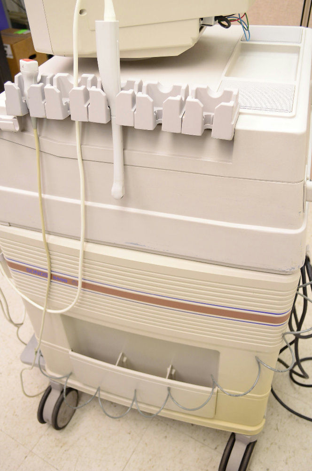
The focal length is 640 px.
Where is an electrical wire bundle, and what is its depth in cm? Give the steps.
Position in the image: (233, 19)
Edge pixels: (215, 16), (248, 27)
Size in pixels = sqrt((248 - 215)^2 + (27 - 16)^2) = 35 px
Real size ≈ 7.3 cm
Depth = focal length * real size / size in pixels = 640 * 7.3 / 35 = 133.5 cm
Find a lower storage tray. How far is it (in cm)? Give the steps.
Position in the image: (143, 385)
Edge pixels: (72, 365), (214, 406)
Size in pixels = sqrt((214 - 72)^2 + (406 - 365)^2) = 148 px
Real size ≈ 32.6 cm
Depth = focal length * real size / size in pixels = 640 * 32.6 / 148 = 141.0 cm
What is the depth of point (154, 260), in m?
1.159
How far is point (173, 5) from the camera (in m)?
1.092
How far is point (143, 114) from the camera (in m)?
0.988
